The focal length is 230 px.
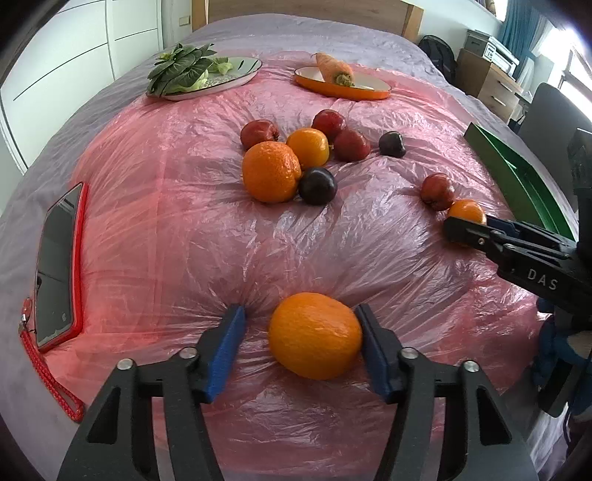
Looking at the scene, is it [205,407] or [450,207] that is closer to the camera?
[205,407]

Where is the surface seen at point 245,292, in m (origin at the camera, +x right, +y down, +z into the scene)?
(-0.026, 0.022, 0.112)

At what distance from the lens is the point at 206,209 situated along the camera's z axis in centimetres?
13.6

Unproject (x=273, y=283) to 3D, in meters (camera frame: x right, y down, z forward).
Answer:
(-0.012, 0.017, 0.115)

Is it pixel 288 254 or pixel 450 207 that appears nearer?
pixel 288 254

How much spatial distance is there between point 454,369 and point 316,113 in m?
0.259

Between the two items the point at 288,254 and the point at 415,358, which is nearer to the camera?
the point at 415,358

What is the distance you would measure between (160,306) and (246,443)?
81 mm

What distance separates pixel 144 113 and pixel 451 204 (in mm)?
368

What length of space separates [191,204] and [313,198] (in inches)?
3.25

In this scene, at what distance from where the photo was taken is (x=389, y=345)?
79 mm

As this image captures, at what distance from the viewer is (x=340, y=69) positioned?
0.855 ft

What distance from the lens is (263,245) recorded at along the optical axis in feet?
0.418

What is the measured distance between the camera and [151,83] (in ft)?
0.737

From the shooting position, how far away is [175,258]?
0.378 ft

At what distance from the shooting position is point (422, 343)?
0.099 meters

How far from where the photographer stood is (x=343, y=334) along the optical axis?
0.086 meters

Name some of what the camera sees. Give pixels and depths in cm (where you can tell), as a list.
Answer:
- carrot (342,80): 26.3 cm
- red-cased phone (56,263)
- pink plastic sheet (185,222): 12.8 cm
